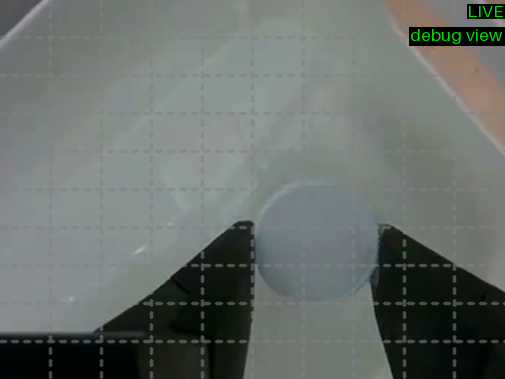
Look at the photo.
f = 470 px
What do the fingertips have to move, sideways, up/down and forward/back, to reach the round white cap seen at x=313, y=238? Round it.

Left 0 cm, up 1 cm, back 1 cm

